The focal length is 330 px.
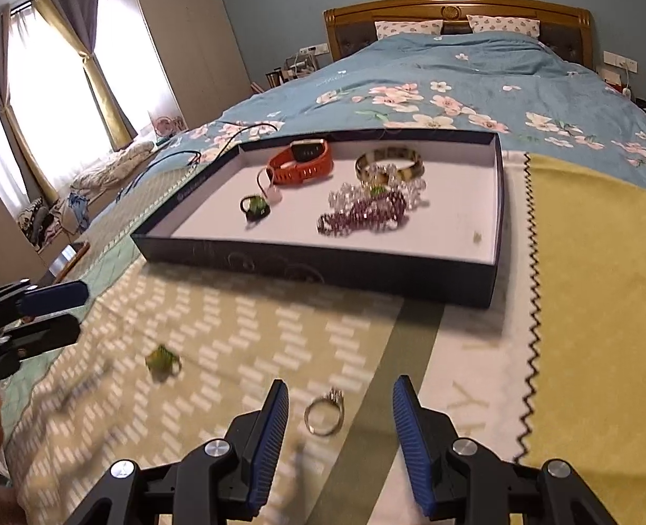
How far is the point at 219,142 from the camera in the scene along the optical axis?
949 mm

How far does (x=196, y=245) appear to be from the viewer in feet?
0.73

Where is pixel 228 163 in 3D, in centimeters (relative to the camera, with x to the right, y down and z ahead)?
(-11.5, -12.3, 37.4)

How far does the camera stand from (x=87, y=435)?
0.487 ft

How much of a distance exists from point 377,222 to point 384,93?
24.31 inches

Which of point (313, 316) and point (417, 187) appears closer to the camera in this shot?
point (313, 316)

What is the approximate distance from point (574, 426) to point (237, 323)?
19.0 centimetres

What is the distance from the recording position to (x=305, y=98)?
1031 millimetres

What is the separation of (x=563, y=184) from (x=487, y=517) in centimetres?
27.1

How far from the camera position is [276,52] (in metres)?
2.36

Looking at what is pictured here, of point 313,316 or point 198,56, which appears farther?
point 198,56

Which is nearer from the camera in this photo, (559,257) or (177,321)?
(559,257)

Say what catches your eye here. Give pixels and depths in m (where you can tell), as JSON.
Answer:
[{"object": "small green-yellow ring", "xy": [162, 360]}, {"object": "silver ring", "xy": [324, 413]}, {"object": "yellow blanket", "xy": [627, 313]}, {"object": "orange watch", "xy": [303, 161]}, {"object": "brown bangle", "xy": [390, 162]}, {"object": "dark blue tray", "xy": [337, 265], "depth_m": 0.177}]

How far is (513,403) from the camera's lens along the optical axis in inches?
4.38

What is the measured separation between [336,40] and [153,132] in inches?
63.30

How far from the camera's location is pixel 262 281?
0.21 m

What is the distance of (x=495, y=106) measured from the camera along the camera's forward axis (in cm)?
67.4

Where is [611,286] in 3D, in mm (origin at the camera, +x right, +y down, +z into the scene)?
(172, 6, 136)
